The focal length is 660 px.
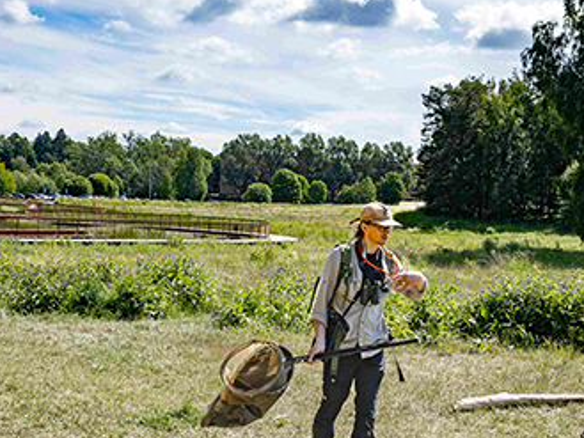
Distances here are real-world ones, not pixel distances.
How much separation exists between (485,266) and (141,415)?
50.3 feet

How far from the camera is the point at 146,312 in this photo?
1116cm

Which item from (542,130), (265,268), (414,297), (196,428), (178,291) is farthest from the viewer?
(542,130)

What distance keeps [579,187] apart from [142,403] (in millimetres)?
24628

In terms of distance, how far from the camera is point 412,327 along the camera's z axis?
1037cm

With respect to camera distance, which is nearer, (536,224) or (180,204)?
(536,224)

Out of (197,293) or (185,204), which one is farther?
(185,204)

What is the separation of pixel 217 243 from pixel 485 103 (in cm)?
3993

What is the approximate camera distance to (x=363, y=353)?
440cm

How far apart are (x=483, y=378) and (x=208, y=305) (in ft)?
18.1

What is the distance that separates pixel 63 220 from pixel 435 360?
85.0 ft

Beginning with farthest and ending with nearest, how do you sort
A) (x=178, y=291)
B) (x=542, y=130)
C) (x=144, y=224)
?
1. (x=542, y=130)
2. (x=144, y=224)
3. (x=178, y=291)

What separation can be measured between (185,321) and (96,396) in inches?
171

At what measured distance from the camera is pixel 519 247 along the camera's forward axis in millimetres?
27670

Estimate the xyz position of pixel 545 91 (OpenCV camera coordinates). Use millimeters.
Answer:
(10109, -5049, 26822)

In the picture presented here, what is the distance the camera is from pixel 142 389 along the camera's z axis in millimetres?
6795

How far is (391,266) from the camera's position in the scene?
15.2 ft

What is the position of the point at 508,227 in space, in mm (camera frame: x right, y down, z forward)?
(15905, 737, 48843)

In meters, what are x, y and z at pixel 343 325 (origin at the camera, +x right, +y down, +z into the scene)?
(0.34, 0.72, 4.39)

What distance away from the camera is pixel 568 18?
27.6 metres

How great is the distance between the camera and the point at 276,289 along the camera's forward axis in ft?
38.5

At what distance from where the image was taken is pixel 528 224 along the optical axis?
2089 inches

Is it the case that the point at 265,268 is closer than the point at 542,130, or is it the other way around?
the point at 265,268
